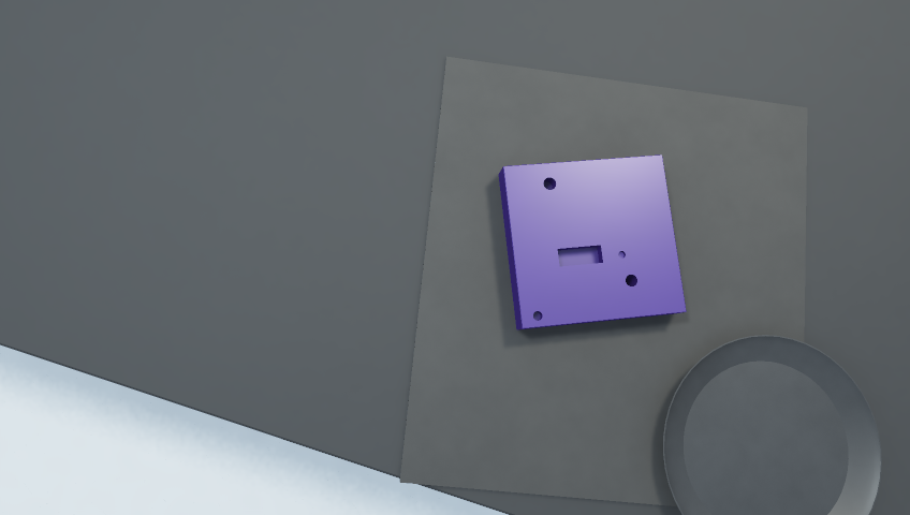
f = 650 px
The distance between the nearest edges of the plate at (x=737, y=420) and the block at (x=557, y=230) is 4.3 cm.
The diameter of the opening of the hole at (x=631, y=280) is 1.1 cm.
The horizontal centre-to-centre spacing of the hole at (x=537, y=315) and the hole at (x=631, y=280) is 9.2 cm.
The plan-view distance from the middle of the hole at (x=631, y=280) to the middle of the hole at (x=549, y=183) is 11.3 cm.
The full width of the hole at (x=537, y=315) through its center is 0.8 cm.
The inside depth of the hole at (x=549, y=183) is 1.4 cm.
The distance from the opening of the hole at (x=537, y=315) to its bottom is 0.8 cm.
